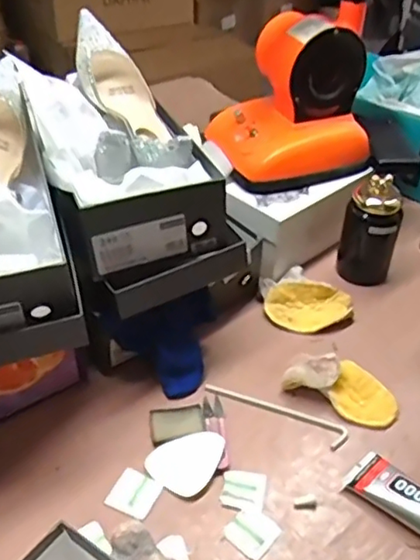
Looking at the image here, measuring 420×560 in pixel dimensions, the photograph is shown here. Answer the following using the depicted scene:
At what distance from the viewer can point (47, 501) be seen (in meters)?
0.639

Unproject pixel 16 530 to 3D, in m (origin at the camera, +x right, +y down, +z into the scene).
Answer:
(-0.191, 0.247, 0.618)

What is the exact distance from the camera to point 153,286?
2.244ft

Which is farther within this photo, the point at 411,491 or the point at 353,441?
the point at 353,441

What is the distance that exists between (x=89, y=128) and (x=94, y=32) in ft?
0.477

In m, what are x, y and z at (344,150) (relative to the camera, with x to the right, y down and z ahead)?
(0.200, -0.193, 0.909)

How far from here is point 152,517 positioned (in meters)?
0.614

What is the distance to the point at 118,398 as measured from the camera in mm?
731

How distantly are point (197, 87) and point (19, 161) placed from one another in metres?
0.781

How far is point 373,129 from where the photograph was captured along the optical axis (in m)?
1.043

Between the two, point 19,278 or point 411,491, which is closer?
point 19,278

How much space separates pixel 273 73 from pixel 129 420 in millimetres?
518

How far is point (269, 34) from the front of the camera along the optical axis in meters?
0.863

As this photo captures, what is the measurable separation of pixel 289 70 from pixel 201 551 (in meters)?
0.610

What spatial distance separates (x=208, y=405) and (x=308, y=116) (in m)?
0.438

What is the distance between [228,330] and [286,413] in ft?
0.460

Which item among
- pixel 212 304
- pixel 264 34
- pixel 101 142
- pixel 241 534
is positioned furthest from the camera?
pixel 264 34

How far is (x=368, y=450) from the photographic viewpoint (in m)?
0.678

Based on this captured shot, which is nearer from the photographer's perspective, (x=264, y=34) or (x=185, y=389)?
(x=185, y=389)

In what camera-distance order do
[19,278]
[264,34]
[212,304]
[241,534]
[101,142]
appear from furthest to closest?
[264,34], [212,304], [101,142], [241,534], [19,278]

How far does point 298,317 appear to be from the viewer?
0.823m

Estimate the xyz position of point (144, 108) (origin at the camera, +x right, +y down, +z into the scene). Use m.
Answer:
(-0.083, -0.218, 0.782)

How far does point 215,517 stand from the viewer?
614 mm
